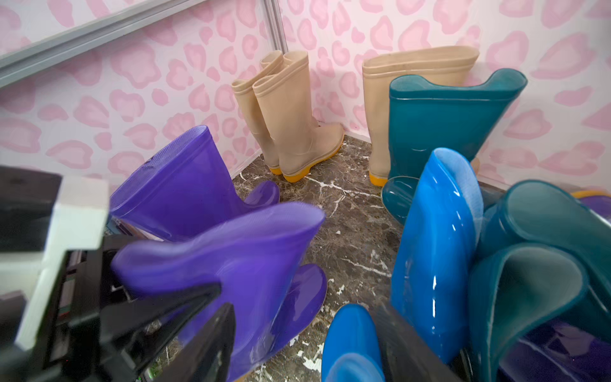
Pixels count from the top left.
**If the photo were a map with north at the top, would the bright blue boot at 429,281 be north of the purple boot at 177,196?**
No.

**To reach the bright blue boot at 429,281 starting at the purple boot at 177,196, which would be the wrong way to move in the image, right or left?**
Left.

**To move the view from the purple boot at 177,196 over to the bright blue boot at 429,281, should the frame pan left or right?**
Right.

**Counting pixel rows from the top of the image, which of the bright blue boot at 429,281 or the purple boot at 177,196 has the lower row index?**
The purple boot.

